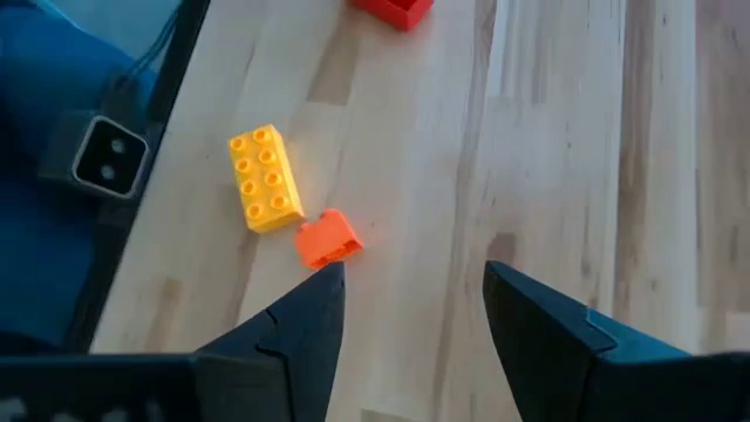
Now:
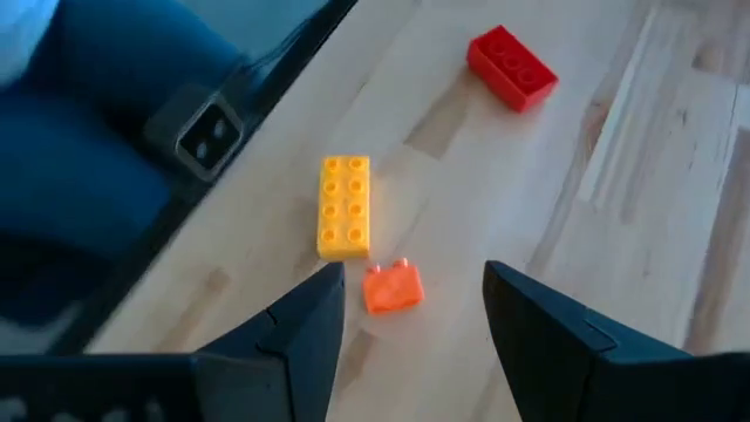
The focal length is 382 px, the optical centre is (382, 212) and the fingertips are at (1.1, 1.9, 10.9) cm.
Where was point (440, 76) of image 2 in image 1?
[323, 20]
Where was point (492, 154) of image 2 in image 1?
[394, 81]
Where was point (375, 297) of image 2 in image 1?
[309, 253]
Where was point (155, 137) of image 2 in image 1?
[53, 175]
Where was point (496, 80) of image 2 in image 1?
[375, 4]
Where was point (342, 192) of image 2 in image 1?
[255, 166]
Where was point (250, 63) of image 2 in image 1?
[126, 71]
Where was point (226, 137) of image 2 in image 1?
[131, 151]
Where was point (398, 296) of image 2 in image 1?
[331, 247]
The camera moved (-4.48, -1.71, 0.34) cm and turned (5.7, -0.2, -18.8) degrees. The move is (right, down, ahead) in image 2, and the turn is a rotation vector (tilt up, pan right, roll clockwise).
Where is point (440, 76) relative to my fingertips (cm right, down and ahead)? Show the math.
In image 1: (323, 20)
Lens distortion: small
Without the rotation = (323, 20) rotated by (-5.7, 0.2, 18.8) degrees = (383, 57)
Shift in x = 383 - 440 = -57 px
Pixels from centre = 383 - 382 = 1 px
Depth = (focal length × move right - pixels from centre × move ahead) / shift = (382 × (-4.48) - 1 × 0.34) / (-57) = (-1711.36 - 0.34) / (-57) = -1711.7 / (-57) = 30.0 cm
Right of the camera = (x - centre x) × depth / focal length = (440 - 382) × 30.0 / 382 = 4.6 cm
Down from the camera = (y - centre y) × depth / focal length = (76 - 212) × 30.0 / 382 = -10.7 cm
From the fingertips = (right, down, depth) - fingertips = (4.6, -10.7, 30.0) - (1.1, 1.9, 10.9) = (3.5, -12.6, 19.1) cm
Between the fingers? no
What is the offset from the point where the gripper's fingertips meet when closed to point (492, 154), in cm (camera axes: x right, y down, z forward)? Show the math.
In image 1: (394, 81)
Lens distortion: small
Without the rotation = (394, 81) rotated by (-5.7, 0.2, 18.8) degrees = (429, 132)
Shift in x = 429 - 492 = -63 px
Pixels from centre = 429 - 382 = 47 px
Depth = (focal length × move right - pixels from centre × move ahead) / shift = (382 × (-4.48) - 47 × 0.34) / (-63) = (-1711.36 - 15.98) / (-63) = -1727.34 / (-63) = 27.4 cm
Right of the camera = (x - centre x) × depth / focal length = (492 - 382) × 27.4 / 382 = 7.9 cm
Down from the camera = (y - centre y) × depth / focal length = (154 - 212) × 27.4 / 382 = -4.2 cm
From the fingertips = (right, down, depth) - fingertips = (7.9, -4.2, 27.4) - (1.1, 1.9, 10.9) = (6.8, -6.1, 16.5) cm
Between the fingers? no
